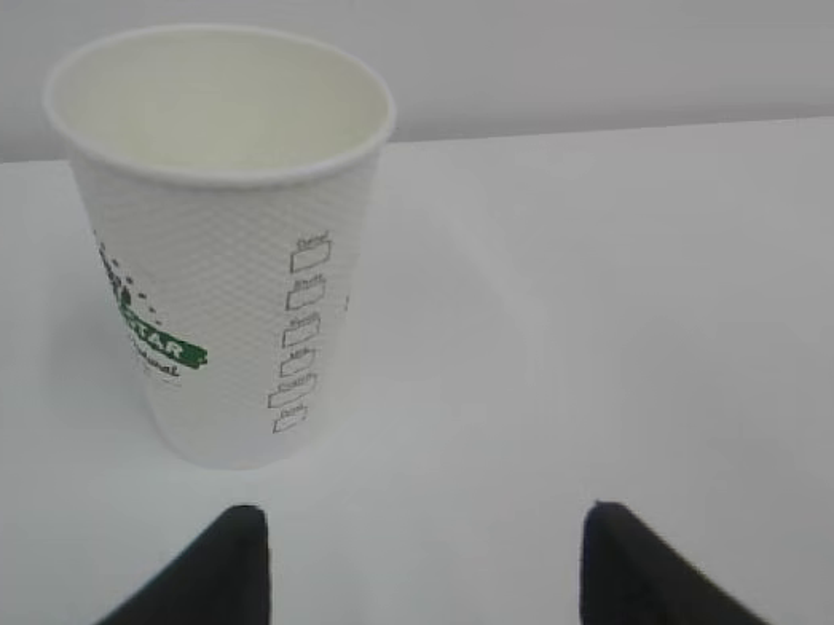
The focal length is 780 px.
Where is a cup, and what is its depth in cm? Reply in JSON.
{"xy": [220, 239], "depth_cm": 18.0}
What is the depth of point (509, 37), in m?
0.439
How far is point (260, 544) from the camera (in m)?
0.109
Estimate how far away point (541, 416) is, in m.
0.286
